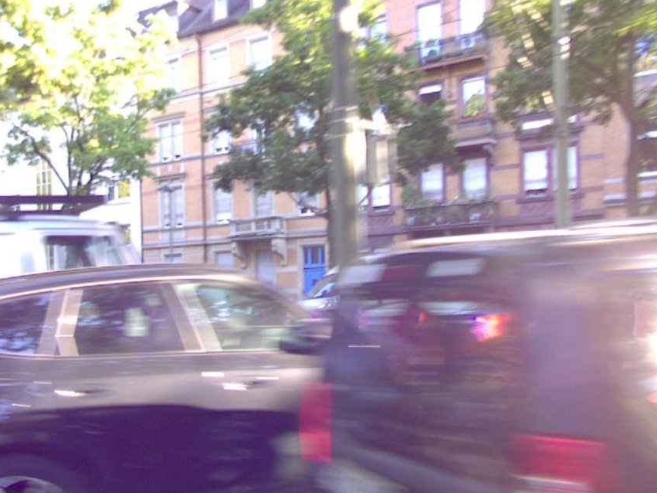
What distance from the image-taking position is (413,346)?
9.25ft

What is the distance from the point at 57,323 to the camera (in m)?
3.78

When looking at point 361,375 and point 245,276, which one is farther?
point 245,276

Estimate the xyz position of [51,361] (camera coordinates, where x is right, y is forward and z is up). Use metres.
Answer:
(-1.43, 3.80, -0.57)

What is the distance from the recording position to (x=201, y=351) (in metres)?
4.24

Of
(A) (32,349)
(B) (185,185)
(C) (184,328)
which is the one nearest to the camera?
(A) (32,349)

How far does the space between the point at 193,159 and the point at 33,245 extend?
36757 millimetres

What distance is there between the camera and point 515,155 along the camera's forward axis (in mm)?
34550

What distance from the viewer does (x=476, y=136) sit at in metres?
35.2

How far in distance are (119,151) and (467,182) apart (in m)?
16.6

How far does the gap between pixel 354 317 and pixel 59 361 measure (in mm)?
1679

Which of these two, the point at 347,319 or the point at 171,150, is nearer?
the point at 347,319

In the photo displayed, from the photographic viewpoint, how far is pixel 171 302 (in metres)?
4.23

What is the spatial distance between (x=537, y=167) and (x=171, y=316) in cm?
3172

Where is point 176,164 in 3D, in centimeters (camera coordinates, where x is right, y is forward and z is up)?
(-857, 4301, 453)

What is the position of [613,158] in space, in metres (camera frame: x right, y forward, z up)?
(10.89, 32.83, 3.27)

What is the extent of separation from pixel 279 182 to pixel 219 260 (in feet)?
58.0

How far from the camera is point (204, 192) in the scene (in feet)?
138

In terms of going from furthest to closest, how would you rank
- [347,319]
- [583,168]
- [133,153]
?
1. [583,168]
2. [133,153]
3. [347,319]

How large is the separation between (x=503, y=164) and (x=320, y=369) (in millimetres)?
32622

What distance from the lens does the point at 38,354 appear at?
376 cm

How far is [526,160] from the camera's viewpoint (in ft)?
113

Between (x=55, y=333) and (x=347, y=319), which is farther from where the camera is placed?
(x=55, y=333)
